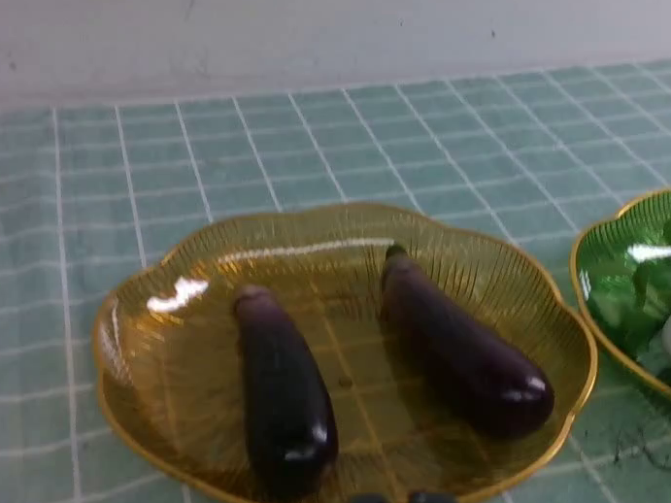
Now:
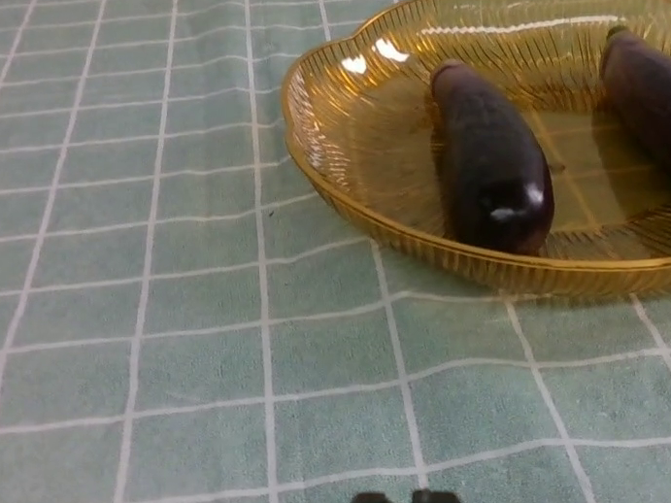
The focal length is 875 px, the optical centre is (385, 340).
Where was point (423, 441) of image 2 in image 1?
out of view
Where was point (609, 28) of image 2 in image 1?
[387, 248]
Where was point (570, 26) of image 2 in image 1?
[355, 246]
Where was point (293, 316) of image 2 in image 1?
out of view
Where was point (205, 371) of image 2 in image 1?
out of view
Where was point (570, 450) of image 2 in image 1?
out of view
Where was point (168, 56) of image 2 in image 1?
out of view
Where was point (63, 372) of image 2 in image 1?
out of view
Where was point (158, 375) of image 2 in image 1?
out of view
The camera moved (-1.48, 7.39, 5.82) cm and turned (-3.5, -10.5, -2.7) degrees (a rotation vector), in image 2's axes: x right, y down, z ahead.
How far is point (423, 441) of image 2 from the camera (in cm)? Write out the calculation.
Match in image 1: out of view, so can't triangulate
Depth by eye ~ 28.2 cm
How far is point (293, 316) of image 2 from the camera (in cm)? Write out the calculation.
Match in image 1: out of view, so can't triangulate
Depth by eye ~ 33.3 cm
